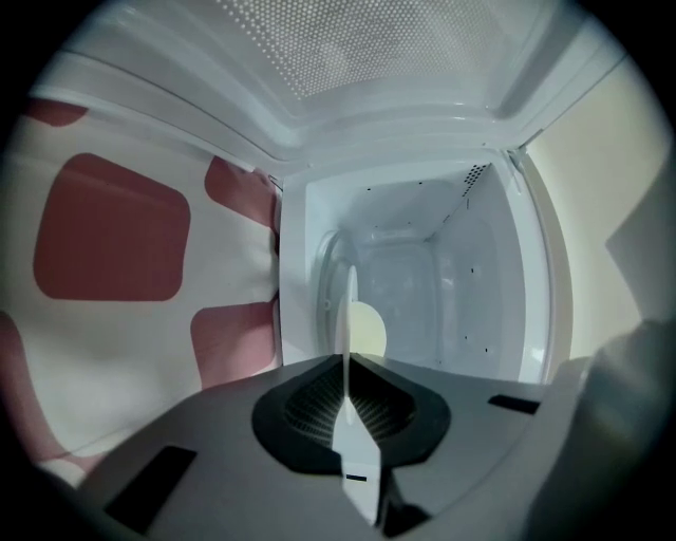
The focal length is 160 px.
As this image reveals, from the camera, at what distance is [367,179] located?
0.140 metres

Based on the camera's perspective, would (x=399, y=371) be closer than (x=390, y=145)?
Yes

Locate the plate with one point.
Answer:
(348, 316)

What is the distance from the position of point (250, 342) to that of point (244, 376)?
0.029 m

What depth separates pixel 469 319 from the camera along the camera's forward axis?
20.3cm

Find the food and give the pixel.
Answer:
(368, 330)

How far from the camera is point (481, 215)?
132mm

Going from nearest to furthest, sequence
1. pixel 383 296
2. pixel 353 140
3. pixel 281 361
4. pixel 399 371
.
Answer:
pixel 399 371, pixel 353 140, pixel 281 361, pixel 383 296

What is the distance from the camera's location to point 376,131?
0.090 m

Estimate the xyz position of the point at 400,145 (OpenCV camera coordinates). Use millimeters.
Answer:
(48, -101, 101)

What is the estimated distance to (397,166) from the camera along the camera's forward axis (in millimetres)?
122

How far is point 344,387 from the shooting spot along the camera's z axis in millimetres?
100

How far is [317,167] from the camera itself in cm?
12.4

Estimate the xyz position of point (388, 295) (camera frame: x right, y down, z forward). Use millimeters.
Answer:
(112, 50, 355)

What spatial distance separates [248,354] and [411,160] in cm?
21.7

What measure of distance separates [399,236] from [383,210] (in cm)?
10.7

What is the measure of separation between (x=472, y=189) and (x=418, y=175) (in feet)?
0.226

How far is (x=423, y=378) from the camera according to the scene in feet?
0.206

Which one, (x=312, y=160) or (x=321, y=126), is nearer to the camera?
(x=321, y=126)
